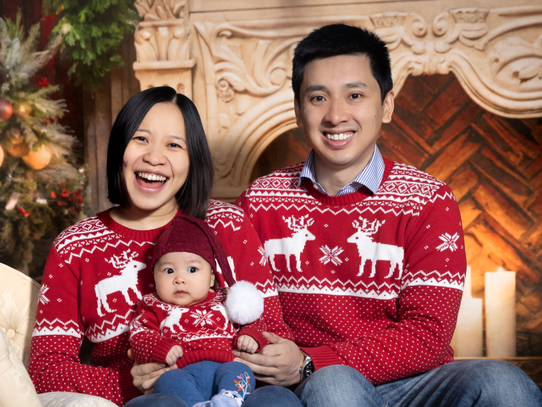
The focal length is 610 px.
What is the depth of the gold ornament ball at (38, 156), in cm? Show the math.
Opposite edges: (27, 165), (49, 149)
Physical size ≈ 14.3 cm
Size in the image = sqrt((49 - 27)^2 + (165 - 149)^2) = 27 px
Distance from the camera = focal length * physical size / size in the image = 610 * 14.3 / 27 = 323.1 cm
